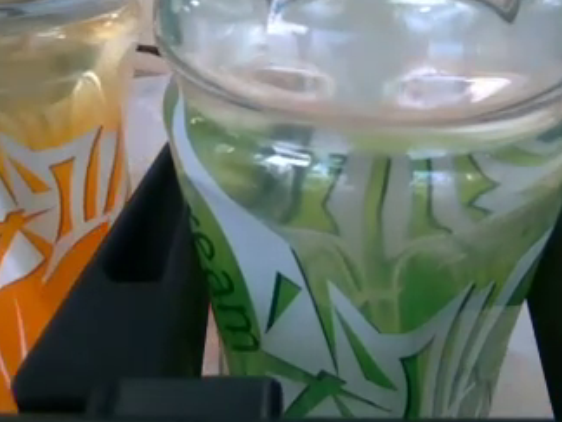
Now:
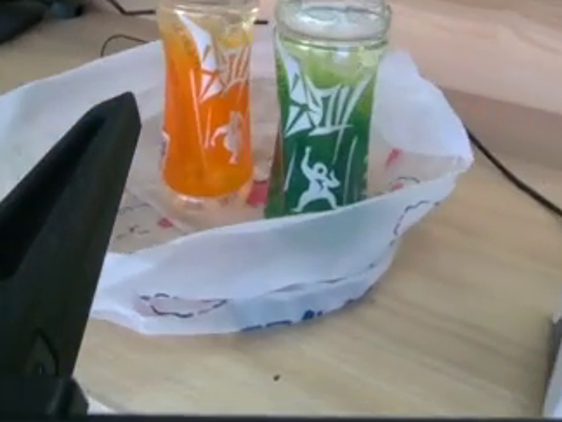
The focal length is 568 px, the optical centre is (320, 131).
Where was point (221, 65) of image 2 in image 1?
[24, 197]
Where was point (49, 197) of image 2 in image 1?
on the gripper
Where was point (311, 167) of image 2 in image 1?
out of view
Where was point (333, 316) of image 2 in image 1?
out of view
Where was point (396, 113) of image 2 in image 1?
hidden
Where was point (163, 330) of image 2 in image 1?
out of view
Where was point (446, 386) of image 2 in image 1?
out of view
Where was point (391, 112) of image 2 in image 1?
hidden
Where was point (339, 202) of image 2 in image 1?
out of view
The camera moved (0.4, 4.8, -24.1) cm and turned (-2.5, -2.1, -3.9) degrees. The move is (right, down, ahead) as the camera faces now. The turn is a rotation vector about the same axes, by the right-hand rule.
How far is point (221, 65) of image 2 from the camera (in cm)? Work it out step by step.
In image 1: (24, 197)
Lens distortion: small
With the camera's turn undone = (24, 197) rotated by (2.5, 2.1, 3.9) degrees = (48, 152)
Disparity in x = 48 - 221 = -173 px
Pixels from centre = 48 - 320 = -272 px
Depth = (focal length × move right - pixels from centre × move ahead) / disparity = (568 × 0.4 - (-272) × (-24.1)) / (-173) = (227.2 - 6555.2) / (-173) = -6328 / (-173) = 36.6 cm
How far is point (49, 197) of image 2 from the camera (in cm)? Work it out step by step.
In image 1: it moves with the camera, so can't triangulate
Depth by eye ≈ 8.9 cm
